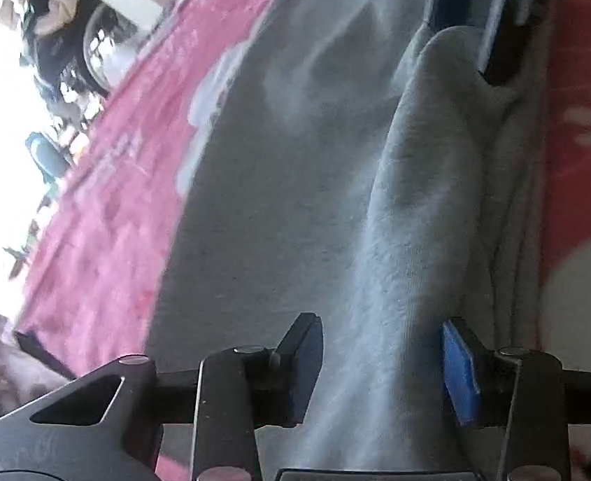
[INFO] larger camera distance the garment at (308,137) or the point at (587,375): The garment at (308,137).
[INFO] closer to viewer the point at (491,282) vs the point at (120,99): The point at (491,282).
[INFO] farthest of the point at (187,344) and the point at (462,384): The point at (187,344).
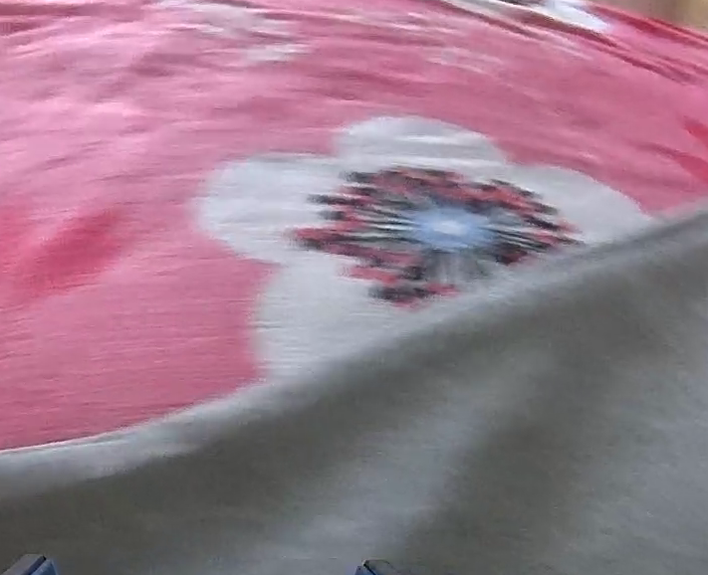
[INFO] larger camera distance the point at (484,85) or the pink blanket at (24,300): The point at (484,85).
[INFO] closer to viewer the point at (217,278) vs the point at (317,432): The point at (317,432).
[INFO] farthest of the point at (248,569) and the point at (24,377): The point at (24,377).
